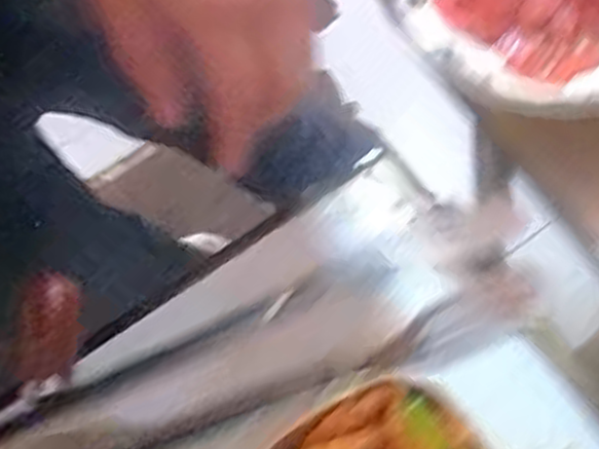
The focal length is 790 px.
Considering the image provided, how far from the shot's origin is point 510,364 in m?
0.48

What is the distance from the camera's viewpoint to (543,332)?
479mm

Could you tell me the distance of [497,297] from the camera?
1.624ft

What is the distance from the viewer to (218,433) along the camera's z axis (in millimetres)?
431

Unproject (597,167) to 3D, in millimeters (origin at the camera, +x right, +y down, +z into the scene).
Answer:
(203, -38, 515)

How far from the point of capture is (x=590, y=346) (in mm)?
463

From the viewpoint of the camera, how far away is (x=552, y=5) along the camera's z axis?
446 mm

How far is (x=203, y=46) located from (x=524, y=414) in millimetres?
292

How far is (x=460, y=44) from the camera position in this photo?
17.21 inches

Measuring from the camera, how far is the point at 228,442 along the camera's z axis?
1.410 feet

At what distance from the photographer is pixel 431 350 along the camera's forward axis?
500mm

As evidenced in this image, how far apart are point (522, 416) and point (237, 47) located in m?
0.28

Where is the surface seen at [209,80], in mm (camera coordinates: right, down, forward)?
(-36, -60, 344)

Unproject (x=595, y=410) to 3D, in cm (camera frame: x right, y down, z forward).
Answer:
(17.7, 11.3, 45.8)

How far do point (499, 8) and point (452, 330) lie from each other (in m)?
0.20
